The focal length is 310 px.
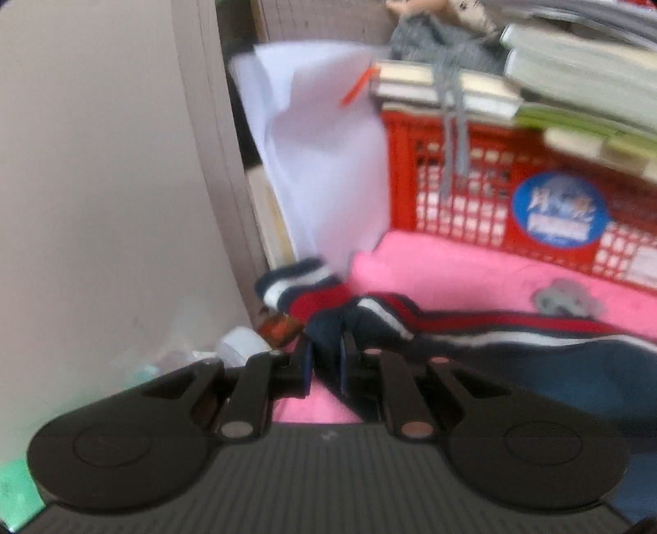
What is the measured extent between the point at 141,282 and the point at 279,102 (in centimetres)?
13.7

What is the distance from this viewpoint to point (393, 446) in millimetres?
53

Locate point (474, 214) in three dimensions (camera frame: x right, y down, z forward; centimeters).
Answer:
(14.8, -5.2, 28.3)

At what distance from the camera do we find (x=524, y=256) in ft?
0.856

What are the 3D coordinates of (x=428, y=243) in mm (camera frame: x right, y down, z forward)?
(102, -22, 301)

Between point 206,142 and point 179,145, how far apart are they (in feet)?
0.062

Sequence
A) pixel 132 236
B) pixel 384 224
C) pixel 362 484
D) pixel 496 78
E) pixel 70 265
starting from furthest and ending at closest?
1. pixel 384 224
2. pixel 496 78
3. pixel 132 236
4. pixel 70 265
5. pixel 362 484

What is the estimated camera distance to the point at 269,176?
197mm

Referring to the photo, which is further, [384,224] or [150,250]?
[384,224]

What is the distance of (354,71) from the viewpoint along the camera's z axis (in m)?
0.230

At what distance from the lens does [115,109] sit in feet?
0.356

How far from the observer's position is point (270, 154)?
7.62 inches

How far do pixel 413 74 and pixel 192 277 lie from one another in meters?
0.243

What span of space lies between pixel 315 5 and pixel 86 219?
24.3 centimetres

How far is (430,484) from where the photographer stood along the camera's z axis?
4.2 centimetres

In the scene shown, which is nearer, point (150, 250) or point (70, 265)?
point (70, 265)

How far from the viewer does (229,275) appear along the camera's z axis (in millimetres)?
189

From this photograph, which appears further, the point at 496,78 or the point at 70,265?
the point at 496,78

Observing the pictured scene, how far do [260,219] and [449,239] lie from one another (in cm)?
20.2

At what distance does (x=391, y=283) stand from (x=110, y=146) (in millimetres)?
225

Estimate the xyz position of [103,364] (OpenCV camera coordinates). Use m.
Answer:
(-0.119, 0.053, 0.123)

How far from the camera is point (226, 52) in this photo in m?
0.155

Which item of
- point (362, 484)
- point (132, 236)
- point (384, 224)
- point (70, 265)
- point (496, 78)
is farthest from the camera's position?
point (384, 224)
